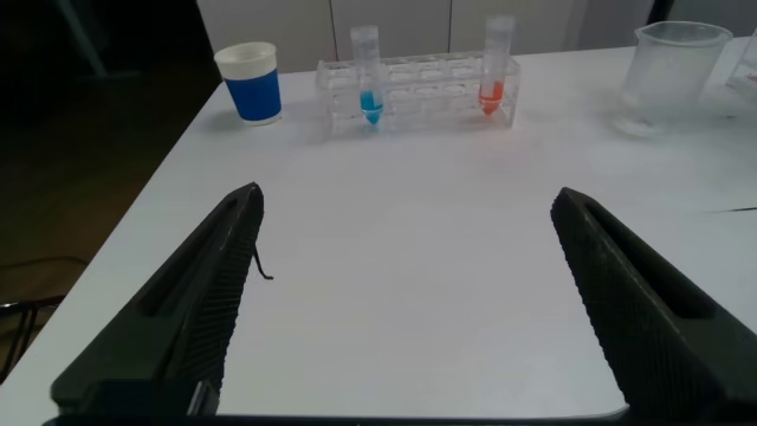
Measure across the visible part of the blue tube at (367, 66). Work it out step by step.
Physical size: about 11.4 cm
Edges: (363, 26), (373, 126)
Size in pixels = sqrt((373 - 363)^2 + (126 - 26)^2) = 100 px
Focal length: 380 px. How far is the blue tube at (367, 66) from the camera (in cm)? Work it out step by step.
Depth = focal length * physical size / size in pixels = 380 * 11.4 / 100 = 43.3 cm
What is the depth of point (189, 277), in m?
0.082
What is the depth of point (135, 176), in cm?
187.8
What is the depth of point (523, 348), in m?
0.257
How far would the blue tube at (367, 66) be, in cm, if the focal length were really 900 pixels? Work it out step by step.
Depth = focal length * physical size / size in pixels = 900 * 11.4 / 100 = 102.6 cm
